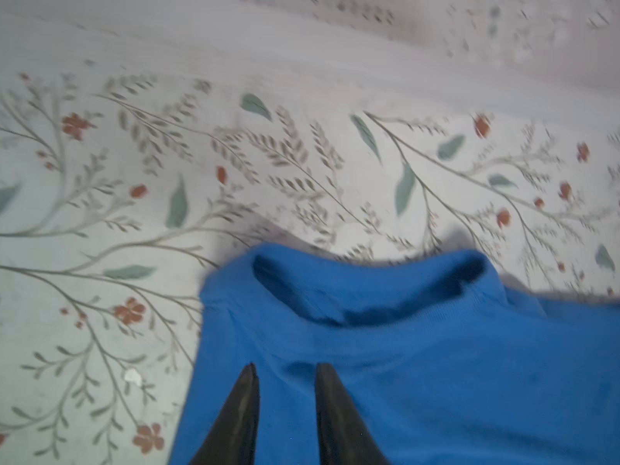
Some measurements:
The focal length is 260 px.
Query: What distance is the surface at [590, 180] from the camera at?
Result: Approx. 255 millimetres.
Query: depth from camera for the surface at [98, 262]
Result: Approx. 145 millimetres.
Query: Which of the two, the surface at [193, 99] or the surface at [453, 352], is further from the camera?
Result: The surface at [453, 352].
